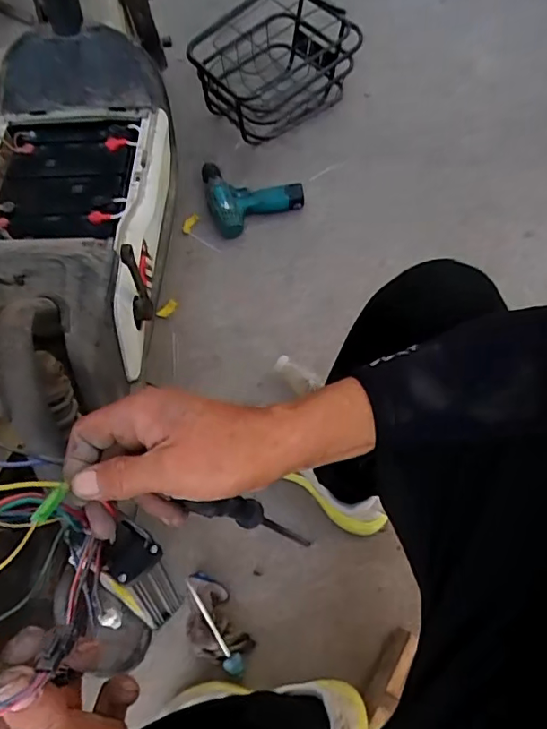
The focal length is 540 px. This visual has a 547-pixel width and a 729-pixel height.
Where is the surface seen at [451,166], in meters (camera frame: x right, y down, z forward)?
(0.417, -0.465, 1.256)

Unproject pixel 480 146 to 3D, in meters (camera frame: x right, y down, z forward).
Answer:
(0.493, -0.521, 1.279)

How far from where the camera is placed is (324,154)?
48.87 inches

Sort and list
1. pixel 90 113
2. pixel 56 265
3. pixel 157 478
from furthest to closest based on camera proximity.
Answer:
1. pixel 90 113
2. pixel 56 265
3. pixel 157 478

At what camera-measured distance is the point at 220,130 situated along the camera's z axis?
1152 millimetres

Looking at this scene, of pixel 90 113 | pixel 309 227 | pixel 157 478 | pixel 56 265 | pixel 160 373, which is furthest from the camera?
pixel 309 227

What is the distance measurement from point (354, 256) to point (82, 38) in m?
0.585

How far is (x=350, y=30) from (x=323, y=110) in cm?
16.9

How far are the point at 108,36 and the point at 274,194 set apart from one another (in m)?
0.409

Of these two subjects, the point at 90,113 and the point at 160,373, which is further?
the point at 160,373

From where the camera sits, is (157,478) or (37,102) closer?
(157,478)

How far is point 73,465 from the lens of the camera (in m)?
0.313

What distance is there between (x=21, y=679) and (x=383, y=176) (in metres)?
1.096

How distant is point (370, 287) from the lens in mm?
1048

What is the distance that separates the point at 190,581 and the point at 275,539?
0.140 meters

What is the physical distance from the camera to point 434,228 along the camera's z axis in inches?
42.60

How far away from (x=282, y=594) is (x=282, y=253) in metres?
0.616

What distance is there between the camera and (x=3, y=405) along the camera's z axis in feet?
1.476

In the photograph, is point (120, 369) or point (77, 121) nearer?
point (120, 369)

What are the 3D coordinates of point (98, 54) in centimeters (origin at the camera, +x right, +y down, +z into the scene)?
(-24.6, -43.7, 75.3)

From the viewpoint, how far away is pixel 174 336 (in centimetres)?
98.9

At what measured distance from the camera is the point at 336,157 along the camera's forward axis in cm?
127.9

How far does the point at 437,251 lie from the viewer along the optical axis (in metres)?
1.086
